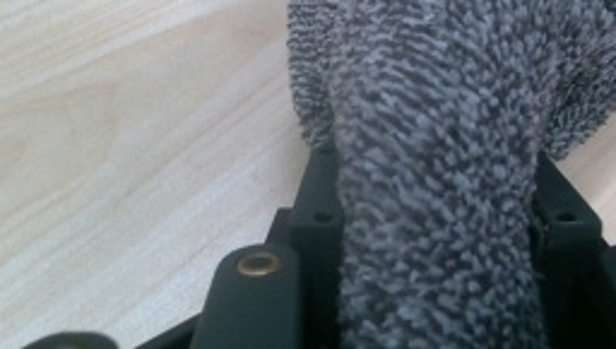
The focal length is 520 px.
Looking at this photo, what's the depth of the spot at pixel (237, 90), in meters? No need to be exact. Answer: around 0.18 meters
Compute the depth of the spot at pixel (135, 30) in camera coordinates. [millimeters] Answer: around 184 millimeters
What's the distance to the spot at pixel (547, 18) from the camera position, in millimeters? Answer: around 78 millimeters
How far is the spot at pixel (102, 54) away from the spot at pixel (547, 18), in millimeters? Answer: around 147 millimeters
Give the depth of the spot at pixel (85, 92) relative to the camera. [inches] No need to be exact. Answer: around 7 inches
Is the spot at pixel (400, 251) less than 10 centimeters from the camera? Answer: yep
